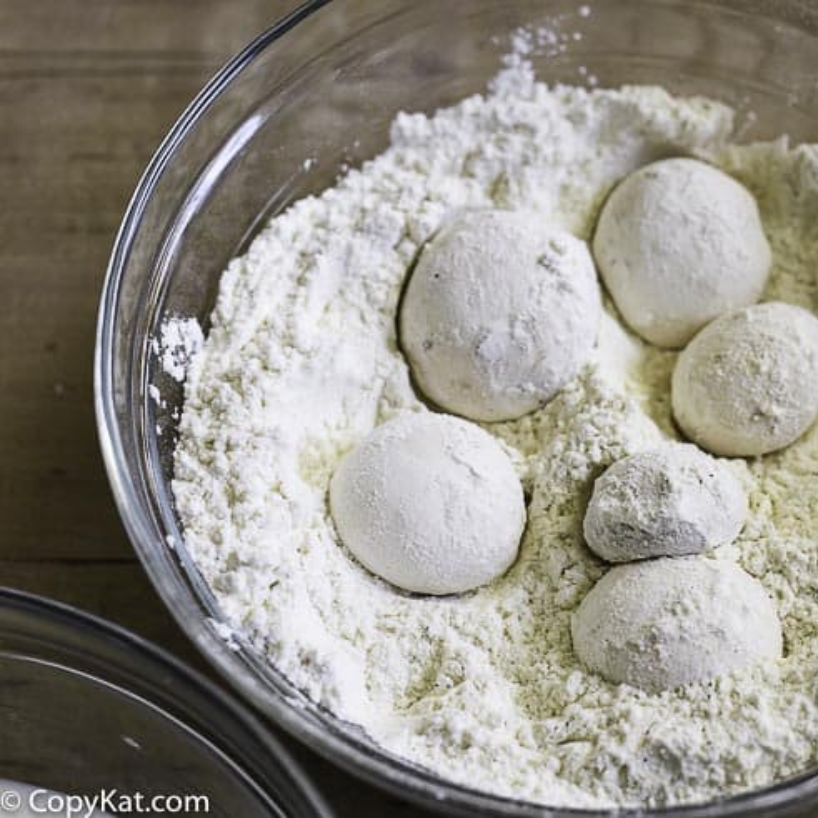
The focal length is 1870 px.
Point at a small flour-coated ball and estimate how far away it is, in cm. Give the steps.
Location: (498, 314)
Edges: (450, 410), (543, 224)
Size in the image = √((543 - 450)² + (410 - 224)²) = 208 px
Physical size ≈ 4.4 cm
Distance from the camera = focal length · physical size / size in the image = 1870 · 4.4 / 208 = 39.6 cm
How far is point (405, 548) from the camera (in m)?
0.374
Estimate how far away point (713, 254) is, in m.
0.402
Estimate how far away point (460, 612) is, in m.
0.376
